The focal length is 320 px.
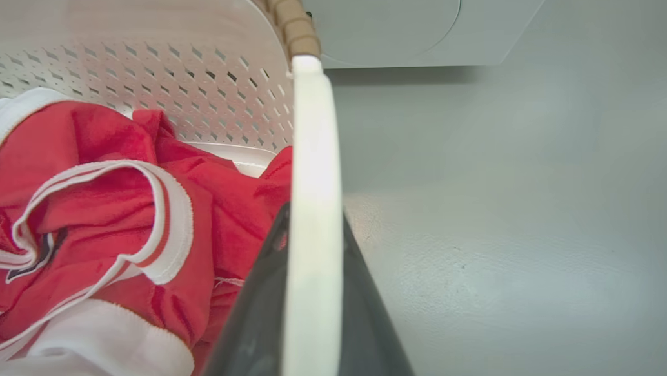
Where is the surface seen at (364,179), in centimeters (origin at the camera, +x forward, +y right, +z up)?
(23.3, 2.2, 0.6)

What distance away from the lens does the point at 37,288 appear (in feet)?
0.44

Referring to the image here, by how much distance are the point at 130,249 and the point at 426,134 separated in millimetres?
201

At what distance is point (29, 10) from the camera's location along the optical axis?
147mm

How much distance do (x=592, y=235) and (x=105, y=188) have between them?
0.28 m

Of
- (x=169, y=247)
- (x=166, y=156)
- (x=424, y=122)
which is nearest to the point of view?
(x=169, y=247)

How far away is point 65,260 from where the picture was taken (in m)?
0.14

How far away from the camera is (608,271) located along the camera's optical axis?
7.71 inches

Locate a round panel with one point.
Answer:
[382, 3]

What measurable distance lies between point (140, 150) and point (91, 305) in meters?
0.08

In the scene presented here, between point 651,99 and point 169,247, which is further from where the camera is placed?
point 651,99

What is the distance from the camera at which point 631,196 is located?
20.8 centimetres

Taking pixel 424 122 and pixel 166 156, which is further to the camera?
pixel 424 122

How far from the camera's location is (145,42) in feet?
0.52

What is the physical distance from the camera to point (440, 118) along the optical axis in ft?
0.79

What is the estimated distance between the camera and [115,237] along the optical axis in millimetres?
136

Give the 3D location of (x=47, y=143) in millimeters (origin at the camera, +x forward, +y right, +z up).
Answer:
(148, -139, 22)

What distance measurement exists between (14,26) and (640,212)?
379mm
